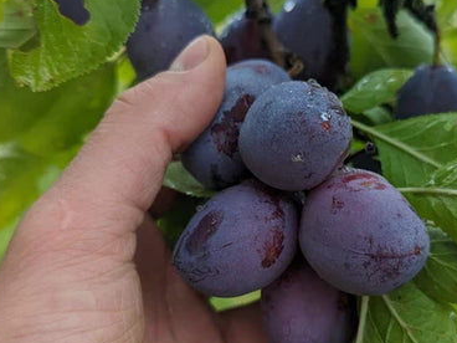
Q: 57 millimetres wide hole, the ripe fruit at (361,234) pass or not
A: Yep.
